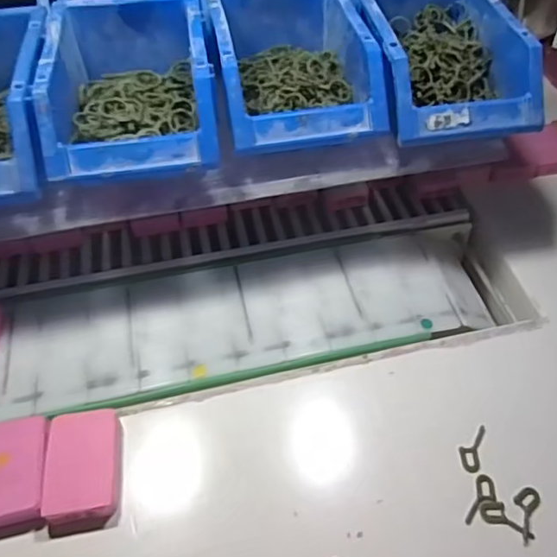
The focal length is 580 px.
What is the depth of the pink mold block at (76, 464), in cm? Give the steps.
Edges: (84, 411), (81, 530)
Actual size ≈ 8.2 cm
Apparent size = √((84 - 81)² + (530 - 411)²) = 119 px
Depth = focal length · actual size / apparent size = 580 · 8.2 / 119 = 40.0 cm
